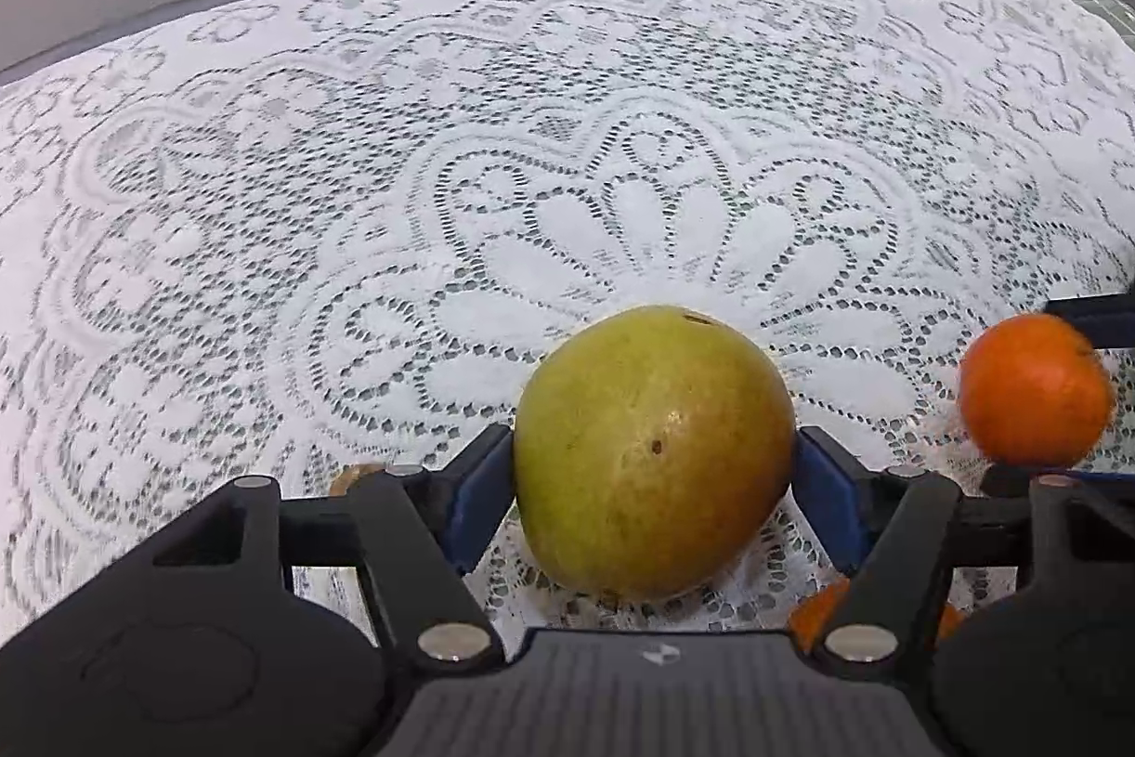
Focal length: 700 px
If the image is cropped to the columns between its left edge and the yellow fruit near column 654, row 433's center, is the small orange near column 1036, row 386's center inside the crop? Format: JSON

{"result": "no"}

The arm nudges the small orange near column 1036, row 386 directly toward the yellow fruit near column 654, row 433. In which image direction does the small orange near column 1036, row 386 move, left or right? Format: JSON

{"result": "left"}

